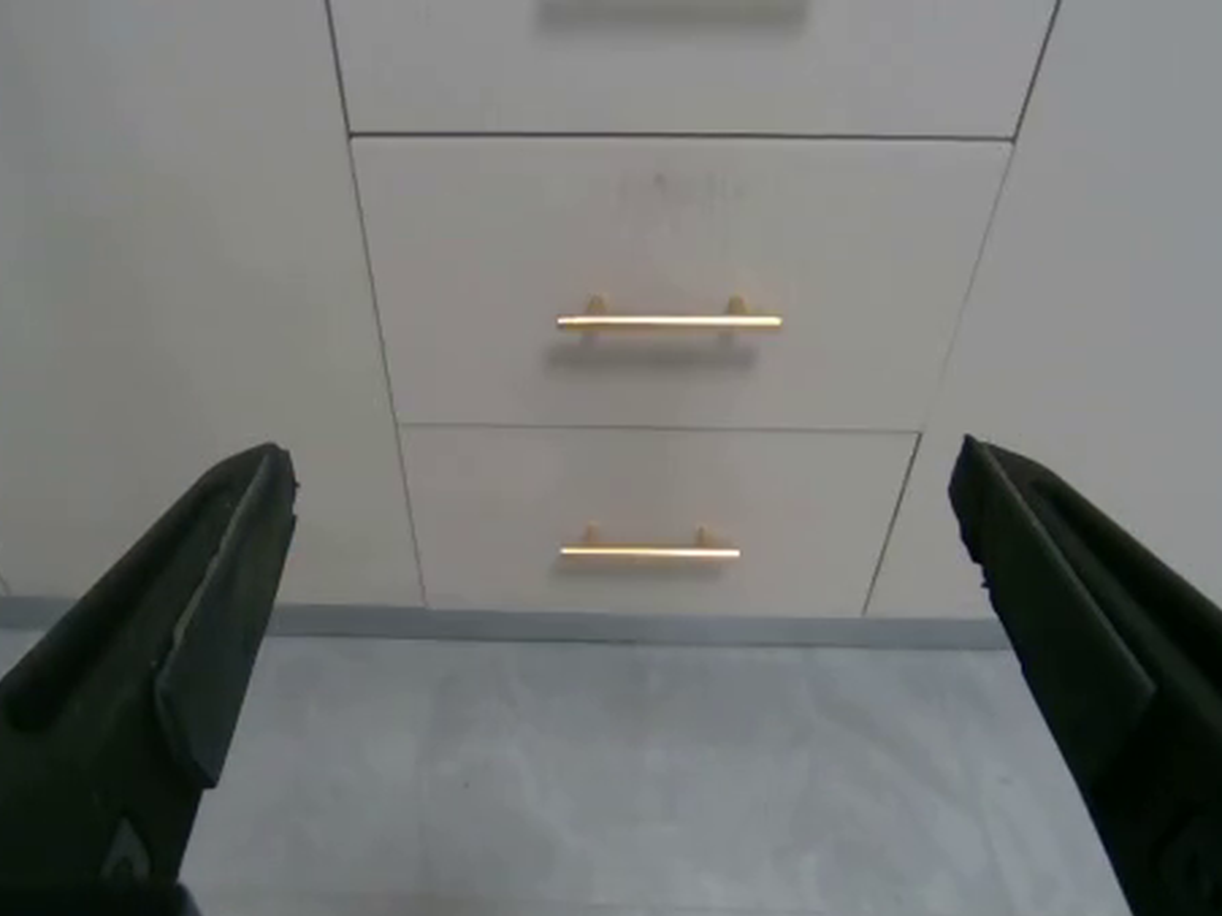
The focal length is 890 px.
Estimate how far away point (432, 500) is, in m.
0.808
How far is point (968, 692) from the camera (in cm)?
84.5
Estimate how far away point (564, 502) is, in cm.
80.1
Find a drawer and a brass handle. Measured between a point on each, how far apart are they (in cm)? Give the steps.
Drawer: at (521, 226), depth ≈ 61.3 cm
Brass handle: at (738, 321), depth ≈ 64.6 cm
Offset in the image plane ≈ 16.8 cm
Depth offset = 64.6 − 61.3 = 3.3 cm
Distance = √(offset in the image plane² + depth offset²) = √(16.8² + 3.3²) = 17.1 cm
